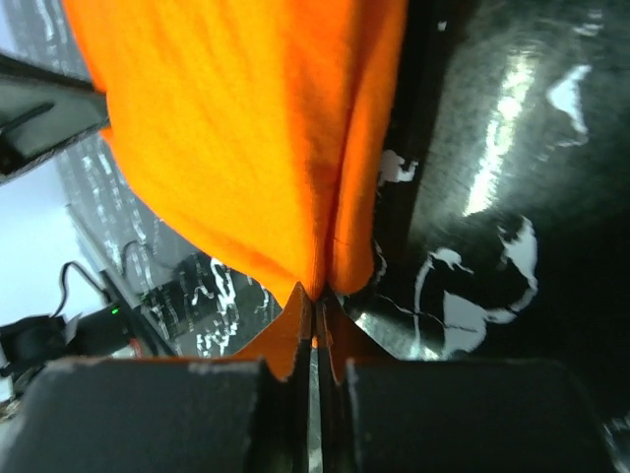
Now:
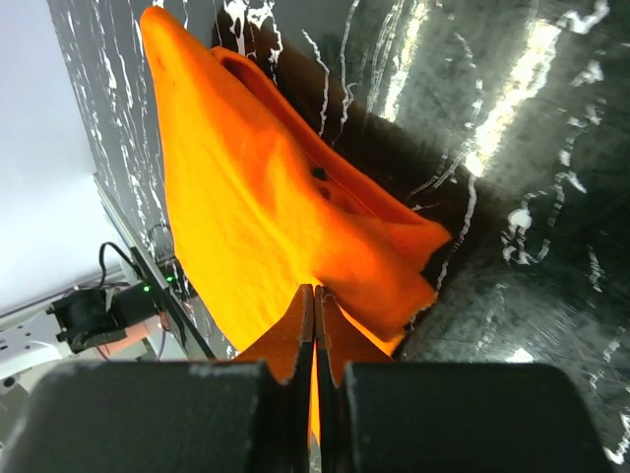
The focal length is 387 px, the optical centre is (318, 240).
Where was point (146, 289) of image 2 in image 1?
[114, 312]
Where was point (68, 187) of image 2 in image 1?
[37, 221]
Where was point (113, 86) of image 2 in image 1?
[51, 35]
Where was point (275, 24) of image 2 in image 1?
out of view
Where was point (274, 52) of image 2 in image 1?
out of view
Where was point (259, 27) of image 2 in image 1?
out of view
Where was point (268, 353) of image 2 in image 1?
on the gripper
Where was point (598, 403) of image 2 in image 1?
out of view
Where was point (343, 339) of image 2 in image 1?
on the gripper
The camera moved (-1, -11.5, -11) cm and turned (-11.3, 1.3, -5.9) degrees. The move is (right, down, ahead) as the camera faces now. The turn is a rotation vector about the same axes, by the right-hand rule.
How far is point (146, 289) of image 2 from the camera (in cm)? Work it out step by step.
Same point in image 1: (114, 312)
Lens distortion: small
Corrected for the turn = (114, 312) rotated by (11.3, -1.3, 5.9) degrees = (103, 214)
Shift in y = 214 - 289 = -75 px
Pixels from centre = 214 - 240 = -26 px
Depth = (focal length × move down - pixels from centre × move ahead) / shift = (387 × (-11.5) - (-26) × (-11)) / (-75) = (-4450.5 - 286) / (-75) = -4736.5 / (-75) = 63.2 cm
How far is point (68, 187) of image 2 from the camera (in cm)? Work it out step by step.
Same point in image 1: (37, 221)
Lens distortion: small
Corrected for the turn = (37, 221) rotated by (11.3, -1.3, 5.9) degrees = (20, 110)
Shift in y = 110 - 187 = -77 px
Pixels from centre = 110 - 240 = -130 px
Depth = (focal length × move down - pixels from centre × move ahead) / shift = (387 × (-11.5) - (-130) × (-11)) / (-77) = (-4450.5 - 1430) / (-77) = -5880.5 / (-77) = 76.4 cm
